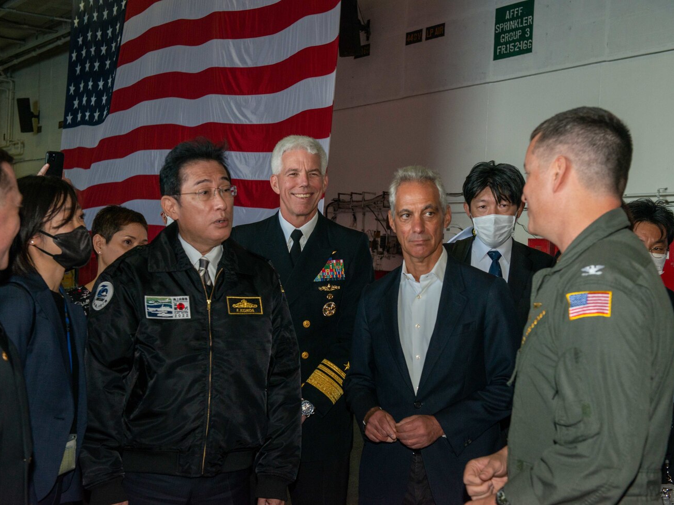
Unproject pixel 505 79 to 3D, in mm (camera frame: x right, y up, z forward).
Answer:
(2662, 2749, 9779)

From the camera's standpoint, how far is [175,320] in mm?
2015

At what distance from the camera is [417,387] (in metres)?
2.19

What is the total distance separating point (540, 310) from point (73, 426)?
157 centimetres

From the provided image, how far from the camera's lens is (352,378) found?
93.1 inches

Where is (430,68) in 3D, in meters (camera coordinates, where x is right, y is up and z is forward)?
(1.67, 3.27, 10.96)

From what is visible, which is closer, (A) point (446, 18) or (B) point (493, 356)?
(B) point (493, 356)

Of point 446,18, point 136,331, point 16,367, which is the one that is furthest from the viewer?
point 446,18

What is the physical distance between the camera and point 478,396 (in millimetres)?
2120

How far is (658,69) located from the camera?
802cm

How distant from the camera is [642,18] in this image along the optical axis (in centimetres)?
812

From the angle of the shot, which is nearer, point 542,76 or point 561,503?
point 561,503

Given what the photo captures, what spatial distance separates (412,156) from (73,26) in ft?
19.5

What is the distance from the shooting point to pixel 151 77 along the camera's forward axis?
645 centimetres

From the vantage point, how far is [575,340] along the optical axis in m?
1.23

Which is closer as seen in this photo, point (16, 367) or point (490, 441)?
point (16, 367)

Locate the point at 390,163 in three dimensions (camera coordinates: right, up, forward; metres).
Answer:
(1.02, 1.70, 11.80)

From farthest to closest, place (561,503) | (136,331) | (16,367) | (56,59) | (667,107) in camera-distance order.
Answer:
(56,59), (667,107), (136,331), (16,367), (561,503)

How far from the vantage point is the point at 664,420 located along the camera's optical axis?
1.27 m

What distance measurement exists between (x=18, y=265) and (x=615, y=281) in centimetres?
181

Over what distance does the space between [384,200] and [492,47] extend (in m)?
3.29

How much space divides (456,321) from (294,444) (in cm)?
72

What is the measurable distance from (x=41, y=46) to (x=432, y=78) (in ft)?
37.4
